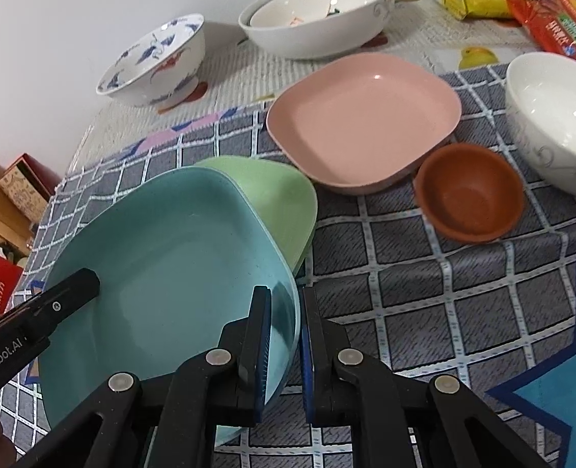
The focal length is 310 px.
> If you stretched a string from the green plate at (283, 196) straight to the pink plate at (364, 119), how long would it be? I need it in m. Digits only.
0.110
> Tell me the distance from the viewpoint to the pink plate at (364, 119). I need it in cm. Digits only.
25.0
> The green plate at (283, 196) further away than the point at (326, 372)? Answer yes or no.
Yes
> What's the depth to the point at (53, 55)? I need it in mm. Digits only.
396
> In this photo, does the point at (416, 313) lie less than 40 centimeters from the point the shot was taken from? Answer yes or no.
Yes
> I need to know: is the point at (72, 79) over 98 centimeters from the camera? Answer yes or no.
No
